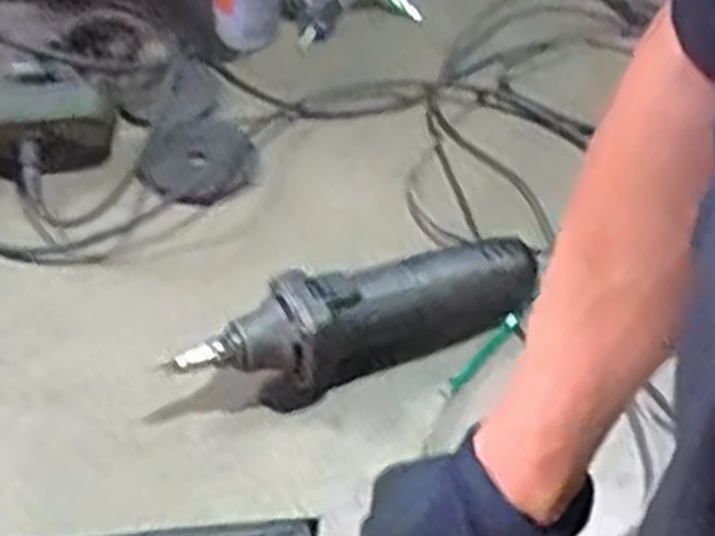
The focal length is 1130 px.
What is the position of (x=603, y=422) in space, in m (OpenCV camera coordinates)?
(0.116, 0.073, 0.531)

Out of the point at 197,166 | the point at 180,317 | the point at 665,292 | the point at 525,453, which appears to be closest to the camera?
the point at 665,292

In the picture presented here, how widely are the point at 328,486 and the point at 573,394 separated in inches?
10.19

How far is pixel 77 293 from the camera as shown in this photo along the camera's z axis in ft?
2.722

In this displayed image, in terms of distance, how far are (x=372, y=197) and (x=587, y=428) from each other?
414 mm

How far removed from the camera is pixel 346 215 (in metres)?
0.897

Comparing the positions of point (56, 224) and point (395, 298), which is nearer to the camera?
point (395, 298)

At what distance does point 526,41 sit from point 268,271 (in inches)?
14.11

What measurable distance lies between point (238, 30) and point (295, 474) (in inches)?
17.16

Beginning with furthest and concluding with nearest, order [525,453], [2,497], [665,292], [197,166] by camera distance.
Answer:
[197,166], [2,497], [525,453], [665,292]

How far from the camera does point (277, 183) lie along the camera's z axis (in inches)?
36.18

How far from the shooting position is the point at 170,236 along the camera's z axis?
0.863 m

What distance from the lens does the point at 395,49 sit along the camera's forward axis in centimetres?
104.0

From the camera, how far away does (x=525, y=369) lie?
540 millimetres

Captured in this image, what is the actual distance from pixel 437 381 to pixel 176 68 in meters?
0.379

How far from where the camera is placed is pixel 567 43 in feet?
3.467

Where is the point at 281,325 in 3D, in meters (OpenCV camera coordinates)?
(-0.050, 0.038, 0.746)

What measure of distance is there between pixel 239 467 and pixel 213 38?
43.9 cm

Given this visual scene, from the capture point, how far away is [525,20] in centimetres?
106.7

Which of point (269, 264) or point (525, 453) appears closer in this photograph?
point (525, 453)

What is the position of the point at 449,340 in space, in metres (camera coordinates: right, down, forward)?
(0.065, 0.051, 0.796)

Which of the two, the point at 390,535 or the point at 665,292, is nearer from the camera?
the point at 665,292

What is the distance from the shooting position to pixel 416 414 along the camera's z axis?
766 millimetres
